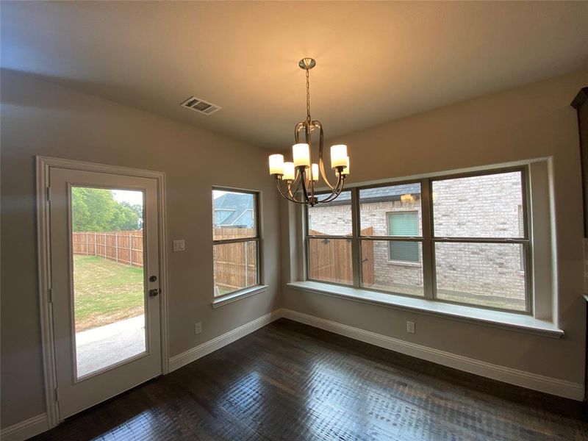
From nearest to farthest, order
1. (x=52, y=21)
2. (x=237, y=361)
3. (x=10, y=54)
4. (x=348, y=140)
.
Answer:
(x=52, y=21)
(x=10, y=54)
(x=237, y=361)
(x=348, y=140)

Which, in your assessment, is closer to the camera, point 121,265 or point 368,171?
point 121,265

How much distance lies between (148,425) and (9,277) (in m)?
1.51

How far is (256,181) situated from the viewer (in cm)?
356

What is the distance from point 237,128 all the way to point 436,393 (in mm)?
3435

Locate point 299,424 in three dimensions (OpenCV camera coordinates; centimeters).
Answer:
(4, 158, 183)

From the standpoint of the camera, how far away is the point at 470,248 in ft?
8.48

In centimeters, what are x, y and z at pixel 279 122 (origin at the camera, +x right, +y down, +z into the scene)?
(-17, -115, 276)

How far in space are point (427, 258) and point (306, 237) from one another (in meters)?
1.79

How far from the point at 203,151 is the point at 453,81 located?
2654 mm

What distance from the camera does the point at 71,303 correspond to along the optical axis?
195 centimetres

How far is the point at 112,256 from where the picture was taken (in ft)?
7.16

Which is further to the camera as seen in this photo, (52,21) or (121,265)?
(121,265)

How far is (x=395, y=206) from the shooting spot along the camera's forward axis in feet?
10.1

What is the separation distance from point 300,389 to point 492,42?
3125 mm

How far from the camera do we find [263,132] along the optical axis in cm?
305

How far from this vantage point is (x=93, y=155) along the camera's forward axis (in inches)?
82.0

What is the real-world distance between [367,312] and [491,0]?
2.96 metres

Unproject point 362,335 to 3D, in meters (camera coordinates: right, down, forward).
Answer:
(0.90, 1.50, 3.08)

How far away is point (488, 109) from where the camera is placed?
7.55 feet

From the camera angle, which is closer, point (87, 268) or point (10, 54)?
point (10, 54)

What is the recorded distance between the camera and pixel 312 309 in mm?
3568

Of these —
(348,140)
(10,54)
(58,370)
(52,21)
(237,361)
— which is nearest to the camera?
(52,21)
